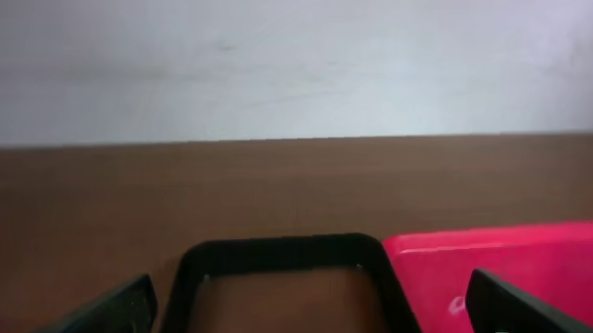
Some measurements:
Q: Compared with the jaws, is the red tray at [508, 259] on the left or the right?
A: right
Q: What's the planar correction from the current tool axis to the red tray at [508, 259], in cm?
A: right by 22.0 cm, down by 16.7 cm
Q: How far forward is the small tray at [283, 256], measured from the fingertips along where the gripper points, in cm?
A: 17.9 cm
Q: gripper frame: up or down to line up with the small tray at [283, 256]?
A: down
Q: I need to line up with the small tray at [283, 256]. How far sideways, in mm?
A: left by 29 mm
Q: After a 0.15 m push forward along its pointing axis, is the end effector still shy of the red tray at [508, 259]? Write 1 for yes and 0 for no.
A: 1
